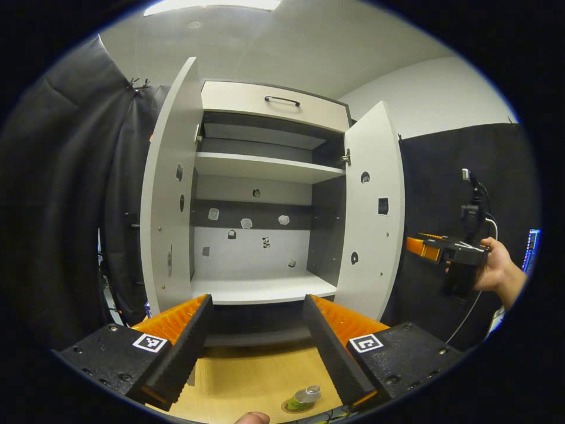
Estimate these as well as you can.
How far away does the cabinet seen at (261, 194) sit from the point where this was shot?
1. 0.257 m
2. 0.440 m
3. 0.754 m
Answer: 3. 0.754 m
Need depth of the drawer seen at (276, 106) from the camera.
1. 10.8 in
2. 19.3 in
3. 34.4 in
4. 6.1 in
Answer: 2. 19.3 in
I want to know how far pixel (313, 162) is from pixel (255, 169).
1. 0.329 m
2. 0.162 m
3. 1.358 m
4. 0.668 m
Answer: 1. 0.329 m
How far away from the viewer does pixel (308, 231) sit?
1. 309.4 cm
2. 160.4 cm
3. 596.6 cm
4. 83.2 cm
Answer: 4. 83.2 cm
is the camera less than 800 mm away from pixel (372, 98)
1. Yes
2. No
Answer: 2. No
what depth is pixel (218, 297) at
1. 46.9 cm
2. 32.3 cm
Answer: 1. 46.9 cm
